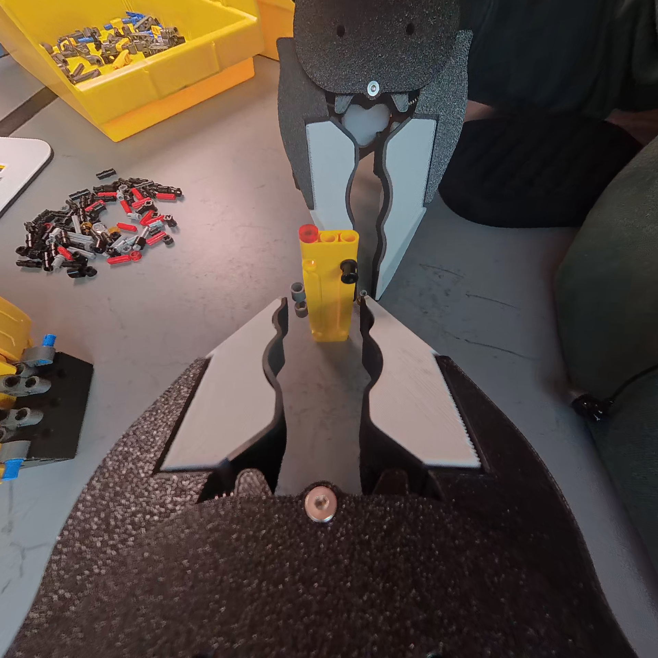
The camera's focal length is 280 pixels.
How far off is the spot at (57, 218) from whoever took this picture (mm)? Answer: Around 235 millimetres.
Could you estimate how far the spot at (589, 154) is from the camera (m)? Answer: Around 0.236 metres.
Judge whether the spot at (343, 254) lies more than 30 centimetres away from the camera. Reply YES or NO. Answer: NO.
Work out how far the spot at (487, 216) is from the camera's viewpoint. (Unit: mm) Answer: Around 221 millimetres.
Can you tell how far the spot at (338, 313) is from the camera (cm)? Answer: Around 14.5 centimetres.
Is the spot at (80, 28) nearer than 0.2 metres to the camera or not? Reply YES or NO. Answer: NO.
